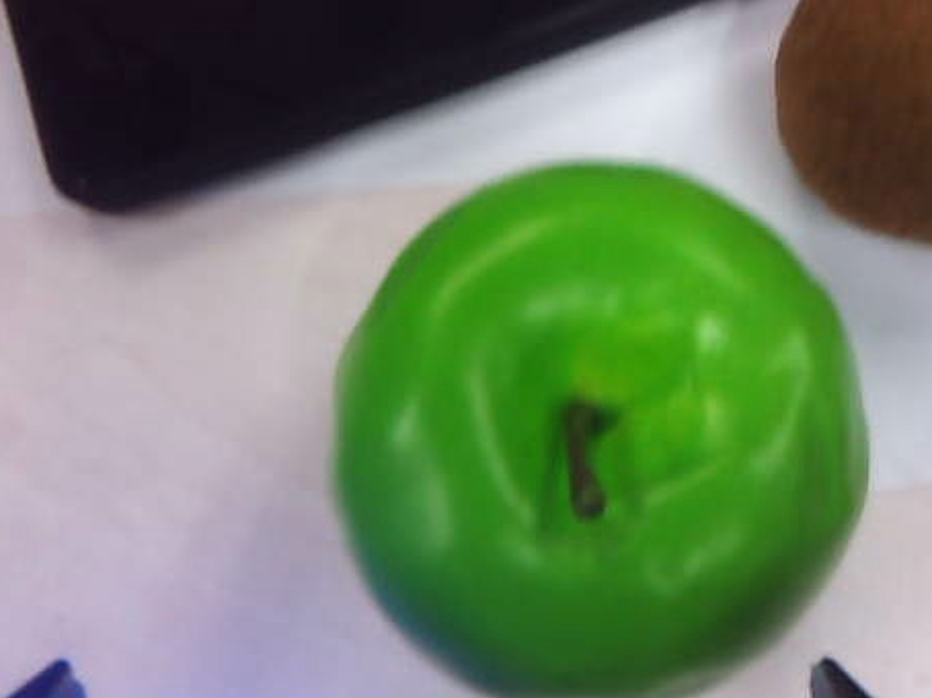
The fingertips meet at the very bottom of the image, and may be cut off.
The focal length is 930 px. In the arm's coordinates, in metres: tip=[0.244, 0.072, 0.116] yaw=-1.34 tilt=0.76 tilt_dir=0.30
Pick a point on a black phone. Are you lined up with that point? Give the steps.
Black phone: pixel (224, 1)
Going straight down, the gripper lands at: (471, 641)
Gap right in the image ≈ -0.064 m
Gap up in the image ≈ 0.119 m
Image right, in the arm's axes = (cos(yaw), sin(yaw)) = (cos(-1.34), sin(-1.34)) = (0.229, -0.973)
Image up, in the arm's axes = (-sin(yaw), cos(yaw)) = (0.973, 0.229)
Move = gap right × image right + gap up × image up = -0.064 × (0.229, -0.973) + 0.119 × (0.973, 0.229) = (0.101, 0.090) m
Target = tip + move = (0.244, 0.072) + (0.101, 0.090) = (0.345, 0.162) m
Length of the move = √(0.101² + 0.090²) = 0.135 m
Lined up (within 0.02 m)? 0.135 ≥ 0.02, so no
